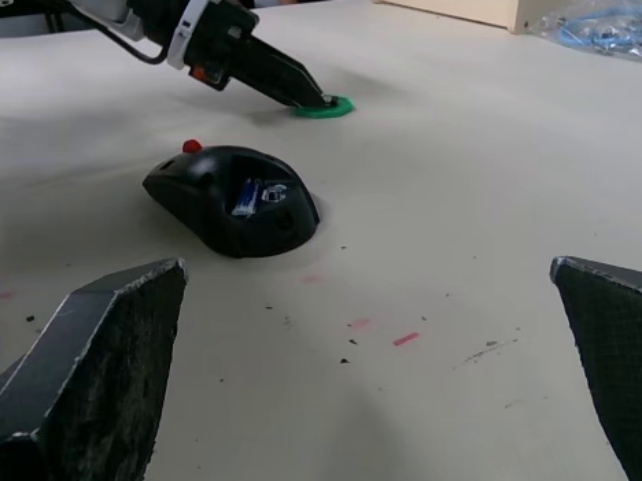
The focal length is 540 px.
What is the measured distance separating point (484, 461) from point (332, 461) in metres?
0.045

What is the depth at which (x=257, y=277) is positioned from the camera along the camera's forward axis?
0.246 m

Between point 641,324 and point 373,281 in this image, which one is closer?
point 641,324

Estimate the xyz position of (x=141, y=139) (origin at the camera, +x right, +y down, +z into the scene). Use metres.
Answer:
(-0.130, -0.073, 0.389)

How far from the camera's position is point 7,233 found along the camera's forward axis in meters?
0.283

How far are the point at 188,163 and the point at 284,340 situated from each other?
0.121m

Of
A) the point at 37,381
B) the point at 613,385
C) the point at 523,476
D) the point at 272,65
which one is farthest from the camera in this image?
the point at 272,65

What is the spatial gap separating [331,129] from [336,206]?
12.1 cm

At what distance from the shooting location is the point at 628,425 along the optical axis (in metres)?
0.079

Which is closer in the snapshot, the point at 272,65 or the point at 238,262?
the point at 238,262

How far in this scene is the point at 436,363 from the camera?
0.195m

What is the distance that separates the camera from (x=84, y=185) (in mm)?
328

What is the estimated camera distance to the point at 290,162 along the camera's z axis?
0.349 m

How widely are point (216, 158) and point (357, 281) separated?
0.099 meters

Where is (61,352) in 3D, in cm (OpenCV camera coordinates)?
(-3.0, 1.3, 6.3)

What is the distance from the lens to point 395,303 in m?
0.226

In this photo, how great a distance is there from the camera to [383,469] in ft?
0.518

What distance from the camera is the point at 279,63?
39.8 centimetres

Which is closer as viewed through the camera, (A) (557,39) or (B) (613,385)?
(B) (613,385)

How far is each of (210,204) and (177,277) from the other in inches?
6.29

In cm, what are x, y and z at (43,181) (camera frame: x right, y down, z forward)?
(-17.3, -3.7, 33.3)

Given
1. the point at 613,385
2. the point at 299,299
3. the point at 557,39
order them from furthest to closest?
the point at 557,39 → the point at 299,299 → the point at 613,385

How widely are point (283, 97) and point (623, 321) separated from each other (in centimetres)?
36.3
